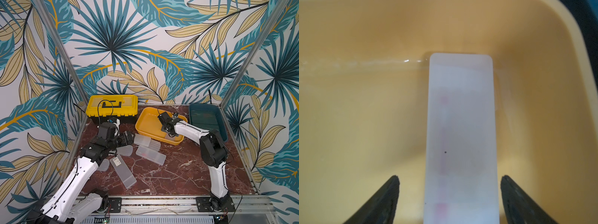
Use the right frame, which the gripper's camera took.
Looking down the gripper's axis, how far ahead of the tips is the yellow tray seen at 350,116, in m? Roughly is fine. 0.06m
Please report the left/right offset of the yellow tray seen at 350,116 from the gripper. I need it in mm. left: 114mm
